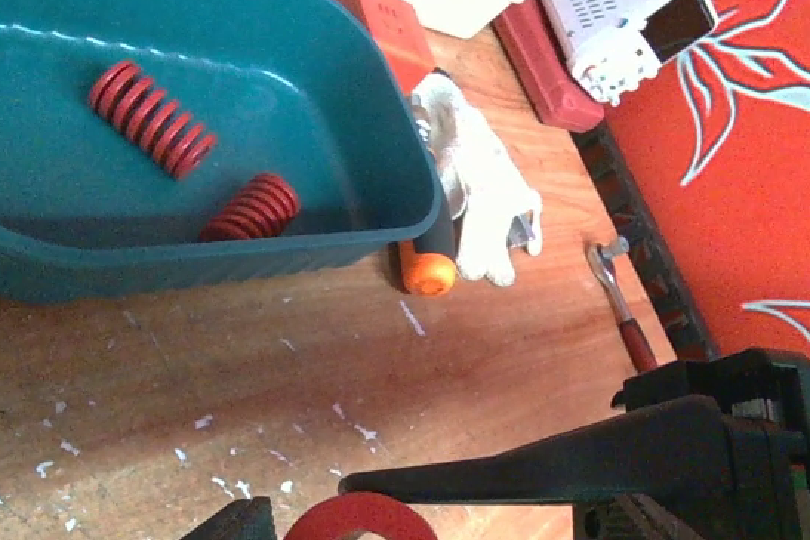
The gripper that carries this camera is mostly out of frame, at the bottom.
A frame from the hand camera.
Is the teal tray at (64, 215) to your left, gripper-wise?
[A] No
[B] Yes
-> B
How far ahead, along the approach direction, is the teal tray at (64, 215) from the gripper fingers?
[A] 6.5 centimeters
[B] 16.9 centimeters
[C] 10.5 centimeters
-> B
